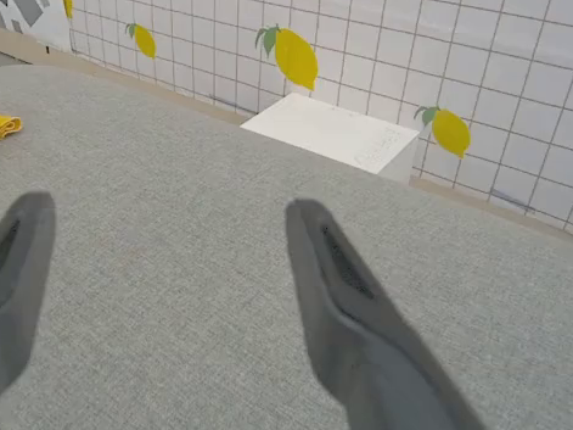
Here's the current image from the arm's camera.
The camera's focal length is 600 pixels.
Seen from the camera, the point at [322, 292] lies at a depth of 4 inches.
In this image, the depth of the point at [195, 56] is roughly 43 inches.
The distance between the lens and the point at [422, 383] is 3 inches.
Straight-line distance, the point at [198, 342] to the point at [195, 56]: 35 inches.
